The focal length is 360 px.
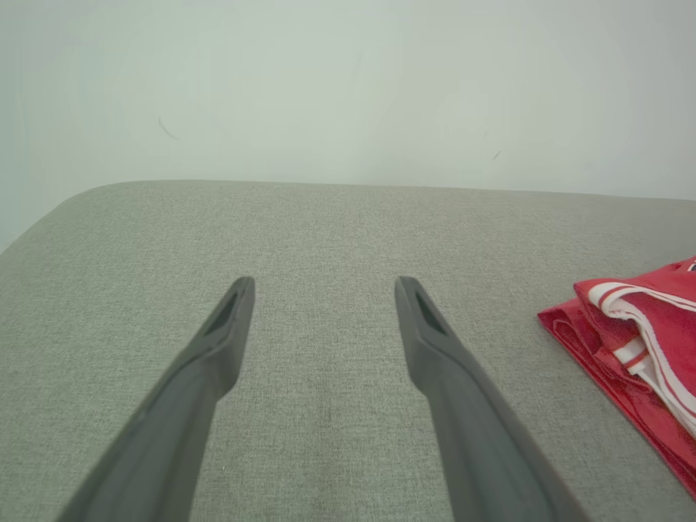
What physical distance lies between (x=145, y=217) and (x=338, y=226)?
204mm

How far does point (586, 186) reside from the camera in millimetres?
699

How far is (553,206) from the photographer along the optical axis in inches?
17.84

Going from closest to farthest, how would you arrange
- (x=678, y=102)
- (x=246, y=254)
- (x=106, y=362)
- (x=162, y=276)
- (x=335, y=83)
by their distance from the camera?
(x=106, y=362), (x=162, y=276), (x=246, y=254), (x=335, y=83), (x=678, y=102)

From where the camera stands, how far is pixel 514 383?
9.25 inches

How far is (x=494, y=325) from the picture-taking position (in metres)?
0.27

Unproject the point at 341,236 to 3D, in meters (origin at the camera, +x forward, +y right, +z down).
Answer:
(0.342, -0.008, -0.023)

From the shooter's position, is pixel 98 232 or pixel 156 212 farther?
pixel 156 212

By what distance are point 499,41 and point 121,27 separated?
55.5cm

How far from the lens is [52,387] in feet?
0.67

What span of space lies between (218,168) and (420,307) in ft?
1.94

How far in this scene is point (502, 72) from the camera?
56.4 cm

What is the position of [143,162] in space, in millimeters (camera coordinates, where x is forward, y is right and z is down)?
(583, -354, -171)

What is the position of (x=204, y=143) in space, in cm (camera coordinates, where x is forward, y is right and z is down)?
(57.5, -24.2, -19.7)

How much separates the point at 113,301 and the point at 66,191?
1.644 feet

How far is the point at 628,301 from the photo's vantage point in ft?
0.75

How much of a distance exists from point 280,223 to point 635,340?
29.2 centimetres

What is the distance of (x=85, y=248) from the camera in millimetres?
314

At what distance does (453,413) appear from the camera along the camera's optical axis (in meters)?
0.07

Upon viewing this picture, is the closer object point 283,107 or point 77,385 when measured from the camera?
point 77,385

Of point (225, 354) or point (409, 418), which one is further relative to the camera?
point (409, 418)

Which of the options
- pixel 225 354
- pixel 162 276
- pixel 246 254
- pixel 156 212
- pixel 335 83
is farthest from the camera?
pixel 335 83

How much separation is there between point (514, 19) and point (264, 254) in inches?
20.33
